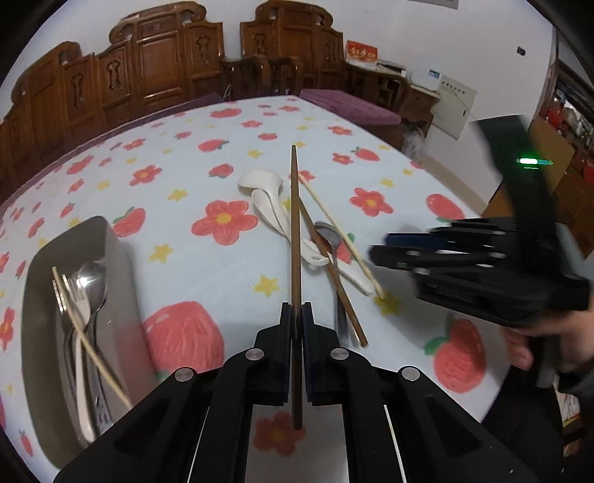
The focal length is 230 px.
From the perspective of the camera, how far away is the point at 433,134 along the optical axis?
1334 millimetres

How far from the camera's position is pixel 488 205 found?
1.175 m

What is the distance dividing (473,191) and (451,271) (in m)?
1.713

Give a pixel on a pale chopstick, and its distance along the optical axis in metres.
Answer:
(342, 237), 0.233 metres

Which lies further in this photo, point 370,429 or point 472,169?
point 472,169

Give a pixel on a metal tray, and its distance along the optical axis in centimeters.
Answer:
[118,268], 14.5 centimeters

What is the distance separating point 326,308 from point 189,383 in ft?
0.449

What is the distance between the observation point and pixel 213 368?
0.470 feet

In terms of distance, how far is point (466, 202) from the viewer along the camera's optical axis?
4.330 ft

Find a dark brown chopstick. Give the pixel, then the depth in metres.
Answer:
(294, 222), 0.180 metres

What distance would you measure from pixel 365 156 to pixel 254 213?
23.9 centimetres

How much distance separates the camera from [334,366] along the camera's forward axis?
7.4 centimetres

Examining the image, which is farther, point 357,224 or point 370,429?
point 357,224

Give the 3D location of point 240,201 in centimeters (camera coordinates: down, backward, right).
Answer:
(-5.9, -25.4, -6.5)

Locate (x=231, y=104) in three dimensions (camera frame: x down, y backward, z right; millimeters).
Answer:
(-405, -511, -178)

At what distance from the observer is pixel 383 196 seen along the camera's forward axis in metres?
0.292

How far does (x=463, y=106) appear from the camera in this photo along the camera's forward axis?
39.50 inches

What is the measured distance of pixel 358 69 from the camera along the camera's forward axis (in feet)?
3.432

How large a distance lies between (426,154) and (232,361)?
1931 millimetres

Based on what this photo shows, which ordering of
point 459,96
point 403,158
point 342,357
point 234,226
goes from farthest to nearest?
point 459,96
point 403,158
point 234,226
point 342,357
